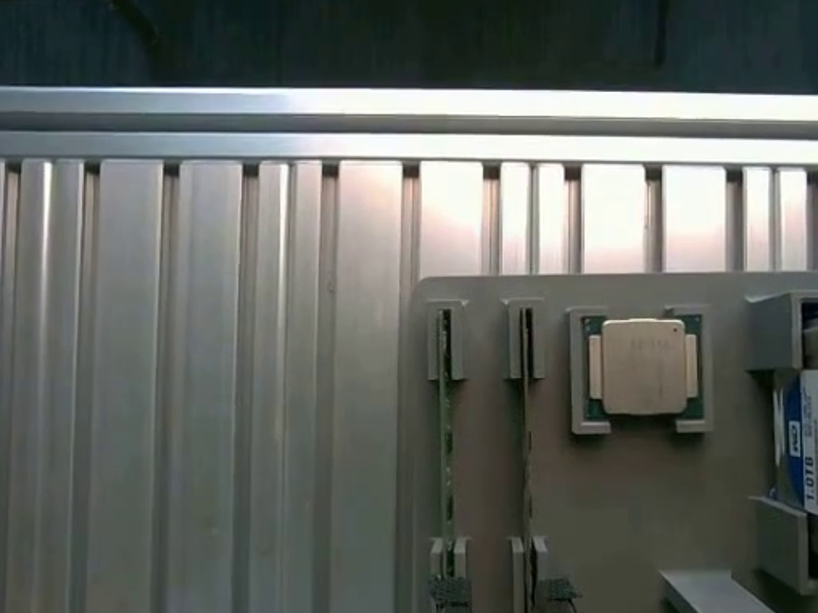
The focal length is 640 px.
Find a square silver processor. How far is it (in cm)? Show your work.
Pixel: (643, 349)
Edge pixels: (644, 319), (644, 414)
Apparent span = 414 - 319 = 95 px
Real span ≈ 4.3 cm
Depth = focal length · real span / apparent span = 640 · 4.3 / 95 = 29.0 cm
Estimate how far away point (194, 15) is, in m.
1.165
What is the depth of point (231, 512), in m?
0.303
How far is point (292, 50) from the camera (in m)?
1.163
